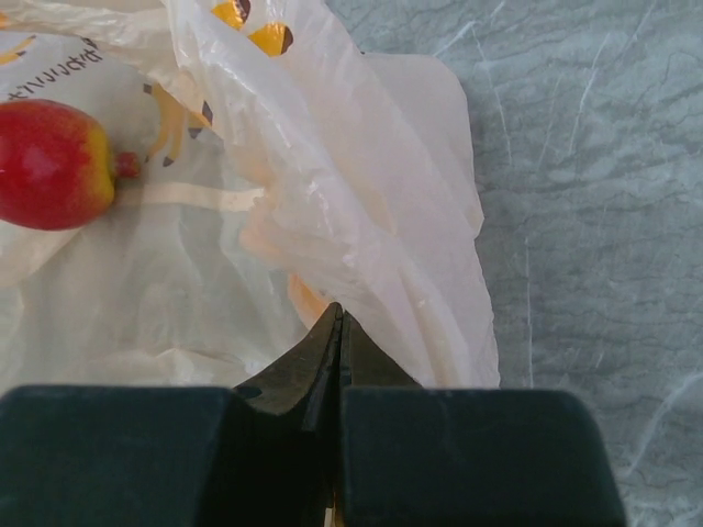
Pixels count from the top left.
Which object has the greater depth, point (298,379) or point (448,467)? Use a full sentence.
Of point (298,379) and point (448,467), the camera is farther from point (298,379).
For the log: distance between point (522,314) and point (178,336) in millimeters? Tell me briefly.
The distance separating point (522,314) and point (178,336) is roughly 193 mm.
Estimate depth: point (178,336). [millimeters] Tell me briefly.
The camera is separated from point (178,336) by 257 mm.
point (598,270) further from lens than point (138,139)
No.
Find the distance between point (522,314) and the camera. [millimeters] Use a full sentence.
Relative to the camera, point (522,314) sits at a depth of 180 mm.
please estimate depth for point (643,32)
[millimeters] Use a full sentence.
From the look of it, point (643,32) is 167 mm from the camera.
